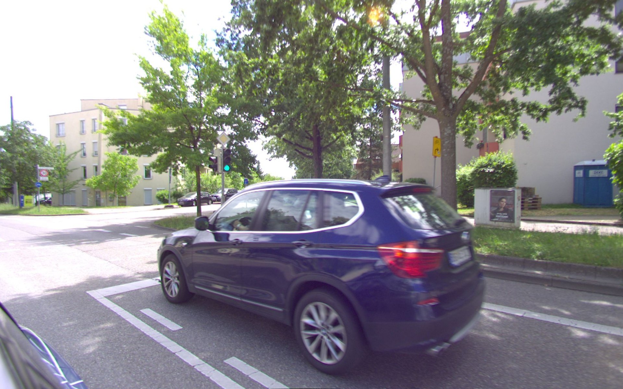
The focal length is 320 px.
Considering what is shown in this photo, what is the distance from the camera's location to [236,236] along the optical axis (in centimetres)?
1191

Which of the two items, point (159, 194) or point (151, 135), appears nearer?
point (151, 135)

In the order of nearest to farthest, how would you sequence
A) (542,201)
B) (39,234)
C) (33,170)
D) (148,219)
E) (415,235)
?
1. (415,235)
2. (39,234)
3. (542,201)
4. (148,219)
5. (33,170)

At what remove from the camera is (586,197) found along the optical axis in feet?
49.8

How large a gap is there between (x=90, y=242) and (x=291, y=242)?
740cm

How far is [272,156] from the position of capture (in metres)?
45.1

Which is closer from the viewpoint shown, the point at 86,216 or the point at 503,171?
the point at 503,171

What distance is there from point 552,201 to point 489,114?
9.25 meters

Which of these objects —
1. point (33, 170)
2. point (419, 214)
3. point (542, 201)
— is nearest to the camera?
point (419, 214)

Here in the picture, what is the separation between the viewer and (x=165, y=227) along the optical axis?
14964 millimetres

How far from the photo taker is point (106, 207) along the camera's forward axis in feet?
110

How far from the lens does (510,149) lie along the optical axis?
1836 centimetres

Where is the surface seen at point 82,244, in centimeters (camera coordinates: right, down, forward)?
(-756, 167, 1092)

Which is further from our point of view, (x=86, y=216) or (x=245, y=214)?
(x=86, y=216)

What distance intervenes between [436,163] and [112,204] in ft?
107

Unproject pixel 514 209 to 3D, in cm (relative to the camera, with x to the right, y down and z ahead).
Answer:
(192, 14, 300)

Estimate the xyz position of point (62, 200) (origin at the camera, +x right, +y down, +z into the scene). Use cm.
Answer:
(-3307, 95, 4381)

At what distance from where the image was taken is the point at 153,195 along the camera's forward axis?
42306 millimetres

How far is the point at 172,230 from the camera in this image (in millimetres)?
14040

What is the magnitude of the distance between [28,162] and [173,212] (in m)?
14.5

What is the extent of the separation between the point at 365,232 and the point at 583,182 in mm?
16627

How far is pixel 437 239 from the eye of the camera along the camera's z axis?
12.0 feet

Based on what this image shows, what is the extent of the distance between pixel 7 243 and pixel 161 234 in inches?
194
